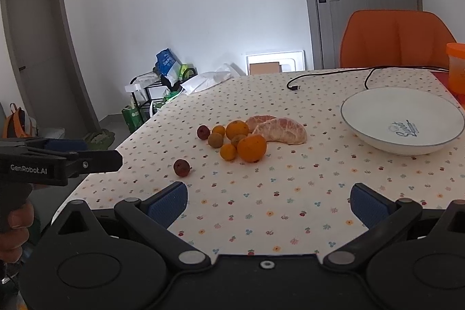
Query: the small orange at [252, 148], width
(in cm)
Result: That'd be about 4.3 cm.
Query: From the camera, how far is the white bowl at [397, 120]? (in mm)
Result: Depth: 403 mm.
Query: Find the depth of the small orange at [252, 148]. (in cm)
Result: The depth is 36.1 cm.
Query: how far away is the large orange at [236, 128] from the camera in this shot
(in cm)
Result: Around 42.1 cm.
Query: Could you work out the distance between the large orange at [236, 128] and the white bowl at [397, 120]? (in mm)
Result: I get 279 mm.
